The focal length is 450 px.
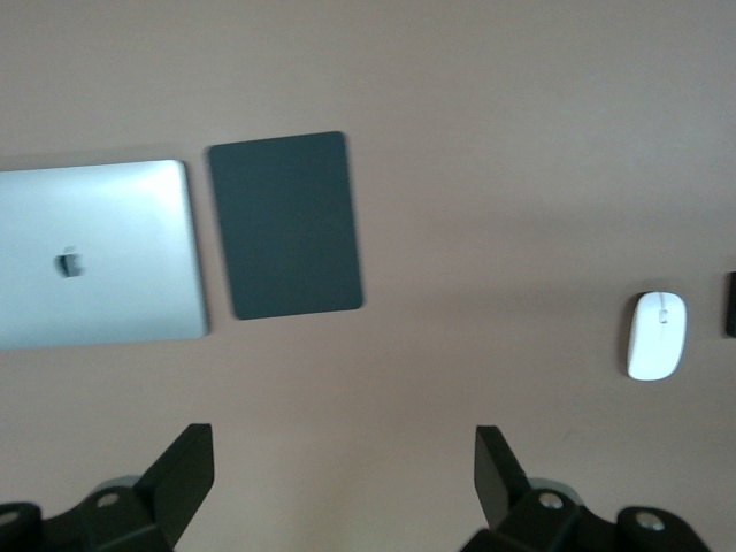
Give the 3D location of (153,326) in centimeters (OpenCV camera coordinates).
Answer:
(-26.8, 5.5, 54.4)

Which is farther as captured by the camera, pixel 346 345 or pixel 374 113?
pixel 346 345

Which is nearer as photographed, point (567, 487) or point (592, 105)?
point (592, 105)

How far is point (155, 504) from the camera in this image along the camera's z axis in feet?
0.373

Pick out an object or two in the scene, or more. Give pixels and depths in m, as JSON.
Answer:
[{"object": "mouse", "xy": [657, 334], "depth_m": 0.526}]

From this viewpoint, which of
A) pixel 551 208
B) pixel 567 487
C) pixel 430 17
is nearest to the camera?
pixel 430 17

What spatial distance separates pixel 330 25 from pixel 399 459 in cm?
52.8

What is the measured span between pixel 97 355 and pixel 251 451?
0.753ft

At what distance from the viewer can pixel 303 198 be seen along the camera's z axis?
514mm

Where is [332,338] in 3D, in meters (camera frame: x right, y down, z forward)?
(-0.048, 0.071, 0.551)

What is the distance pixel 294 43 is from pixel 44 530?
1.620 feet

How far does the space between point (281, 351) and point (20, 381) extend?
33.9 centimetres

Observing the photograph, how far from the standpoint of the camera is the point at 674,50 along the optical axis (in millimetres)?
482

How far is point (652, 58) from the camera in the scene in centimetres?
48.4

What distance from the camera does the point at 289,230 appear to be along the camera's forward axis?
1.711 feet

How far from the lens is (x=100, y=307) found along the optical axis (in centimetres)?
53.9

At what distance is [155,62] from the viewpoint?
1.591ft

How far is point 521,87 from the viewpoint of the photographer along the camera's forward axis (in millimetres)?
490
